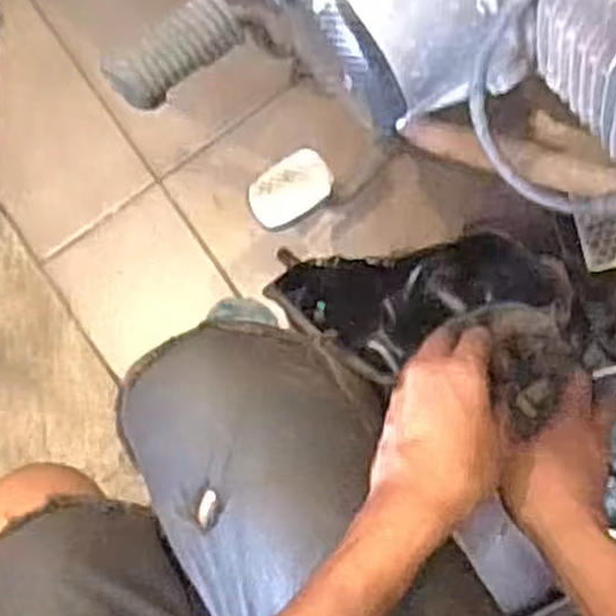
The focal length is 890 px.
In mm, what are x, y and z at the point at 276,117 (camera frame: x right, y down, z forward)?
(-29, -188, 945)

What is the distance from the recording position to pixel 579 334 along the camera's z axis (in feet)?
2.68

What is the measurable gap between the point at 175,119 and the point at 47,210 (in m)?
0.16

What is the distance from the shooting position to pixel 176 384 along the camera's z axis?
1.769 feet

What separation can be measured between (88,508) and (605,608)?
34.5 centimetres

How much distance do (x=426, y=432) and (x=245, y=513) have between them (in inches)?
4.54

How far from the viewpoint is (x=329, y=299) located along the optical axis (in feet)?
2.65

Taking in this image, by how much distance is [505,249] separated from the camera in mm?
846

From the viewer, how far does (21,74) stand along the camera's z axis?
3.289 feet

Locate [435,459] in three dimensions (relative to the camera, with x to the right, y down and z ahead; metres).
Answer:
(0.068, 0.081, 0.464)

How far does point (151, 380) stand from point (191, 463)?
59 millimetres

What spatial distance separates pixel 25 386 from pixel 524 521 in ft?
1.85

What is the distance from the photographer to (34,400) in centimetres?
91.1

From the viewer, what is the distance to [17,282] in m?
0.94

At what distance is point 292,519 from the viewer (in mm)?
497

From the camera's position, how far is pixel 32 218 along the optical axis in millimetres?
955

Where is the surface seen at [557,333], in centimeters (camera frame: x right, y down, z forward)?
(20.3, 2.2, 71.5)

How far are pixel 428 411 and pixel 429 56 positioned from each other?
211 millimetres
